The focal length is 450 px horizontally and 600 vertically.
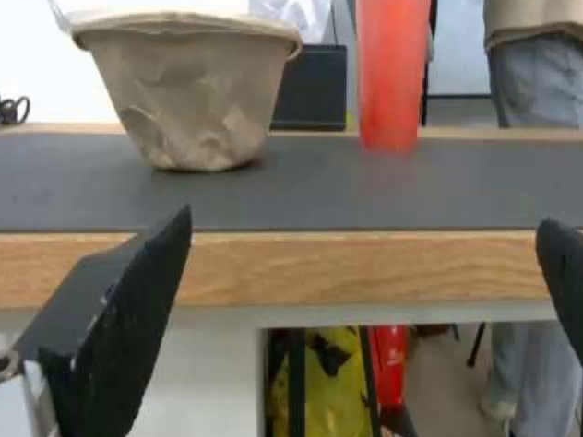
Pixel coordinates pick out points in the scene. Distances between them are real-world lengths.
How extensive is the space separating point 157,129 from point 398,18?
22.6cm

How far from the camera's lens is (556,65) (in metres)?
1.065

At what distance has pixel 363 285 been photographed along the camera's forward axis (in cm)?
18.2

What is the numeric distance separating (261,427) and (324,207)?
918mm

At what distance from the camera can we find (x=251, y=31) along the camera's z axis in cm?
25.3

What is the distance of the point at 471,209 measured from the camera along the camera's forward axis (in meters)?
0.209

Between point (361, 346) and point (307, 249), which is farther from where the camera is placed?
point (361, 346)

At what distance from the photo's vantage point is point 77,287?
9.4 centimetres

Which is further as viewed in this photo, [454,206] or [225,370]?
[225,370]

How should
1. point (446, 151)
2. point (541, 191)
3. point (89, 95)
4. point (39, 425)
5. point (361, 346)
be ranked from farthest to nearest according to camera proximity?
1. point (361, 346)
2. point (89, 95)
3. point (446, 151)
4. point (541, 191)
5. point (39, 425)

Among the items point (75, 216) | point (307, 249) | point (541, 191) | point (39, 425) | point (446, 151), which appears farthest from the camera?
point (446, 151)

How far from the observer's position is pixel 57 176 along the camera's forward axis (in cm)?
29.5

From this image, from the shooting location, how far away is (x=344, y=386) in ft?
3.675

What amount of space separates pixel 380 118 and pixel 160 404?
73.0 centimetres

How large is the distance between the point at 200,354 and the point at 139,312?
2.816 ft

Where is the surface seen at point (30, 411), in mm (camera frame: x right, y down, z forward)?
(-39, 22, 70)

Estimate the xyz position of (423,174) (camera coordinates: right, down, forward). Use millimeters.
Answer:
(90, -22, 300)

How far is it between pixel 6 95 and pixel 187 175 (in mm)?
718

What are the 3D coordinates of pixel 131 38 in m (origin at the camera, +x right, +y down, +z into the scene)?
(-0.084, -0.071, 0.246)

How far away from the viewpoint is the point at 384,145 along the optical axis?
1.361 feet

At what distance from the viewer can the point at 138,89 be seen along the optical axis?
0.871 ft

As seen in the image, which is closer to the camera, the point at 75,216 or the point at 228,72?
the point at 75,216

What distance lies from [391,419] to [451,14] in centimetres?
205.4
